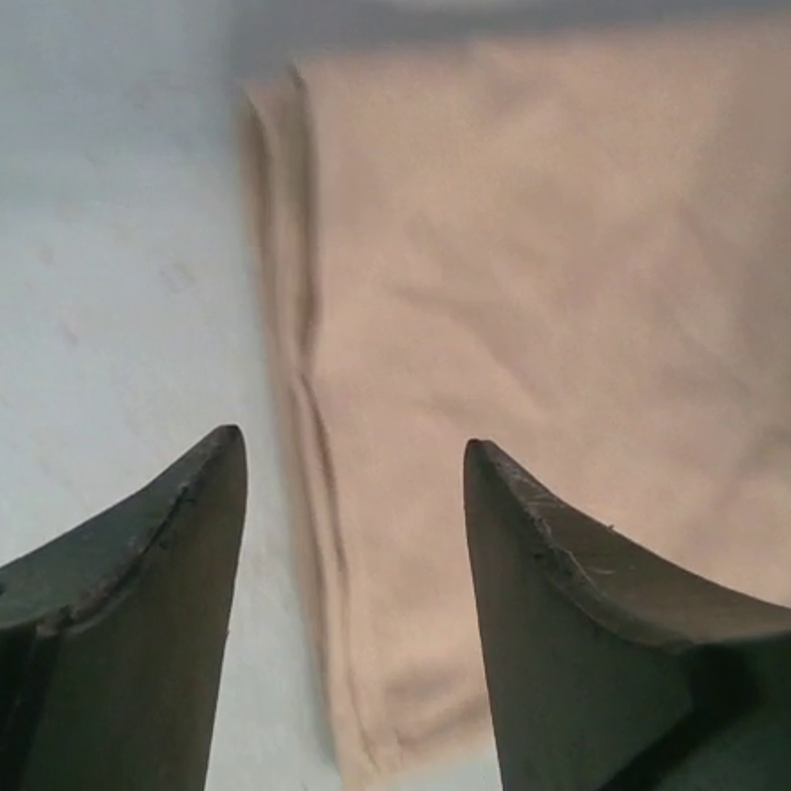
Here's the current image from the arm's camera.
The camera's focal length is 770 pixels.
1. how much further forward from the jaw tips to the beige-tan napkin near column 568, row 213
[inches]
About 4.5 inches
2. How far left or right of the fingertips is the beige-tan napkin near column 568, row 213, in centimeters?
Right by 7.0 centimeters
